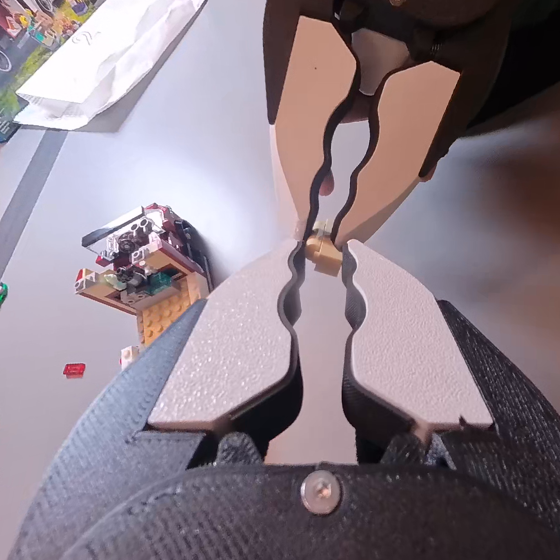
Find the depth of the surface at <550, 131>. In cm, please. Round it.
20cm.
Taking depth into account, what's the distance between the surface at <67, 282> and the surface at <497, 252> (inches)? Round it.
14in.
